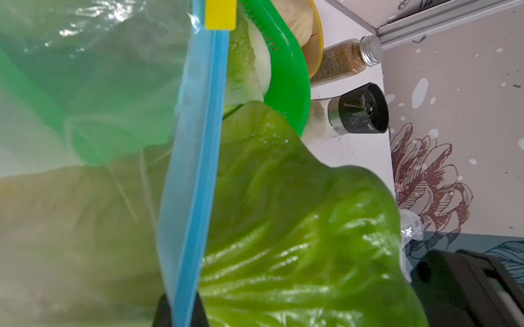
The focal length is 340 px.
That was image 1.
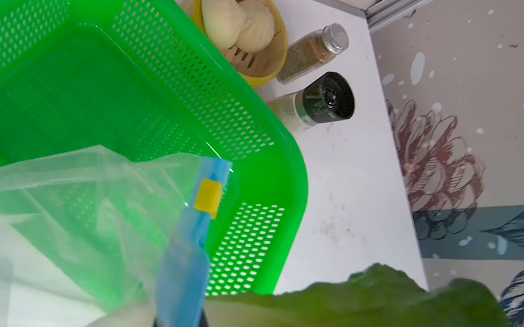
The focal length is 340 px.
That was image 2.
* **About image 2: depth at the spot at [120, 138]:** 0.385 m.
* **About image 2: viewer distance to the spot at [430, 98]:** 0.820 m.
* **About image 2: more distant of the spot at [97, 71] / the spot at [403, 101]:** The spot at [403, 101].
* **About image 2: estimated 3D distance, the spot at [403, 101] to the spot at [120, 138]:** 0.680 m.
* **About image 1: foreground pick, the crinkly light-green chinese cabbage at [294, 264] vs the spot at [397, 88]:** The crinkly light-green chinese cabbage at [294, 264].
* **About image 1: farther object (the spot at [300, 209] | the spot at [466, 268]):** The spot at [466, 268].
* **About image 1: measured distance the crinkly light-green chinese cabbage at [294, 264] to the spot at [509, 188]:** 0.770 m.
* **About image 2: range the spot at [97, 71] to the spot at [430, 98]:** 0.701 m.
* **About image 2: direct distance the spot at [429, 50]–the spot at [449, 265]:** 0.408 m.
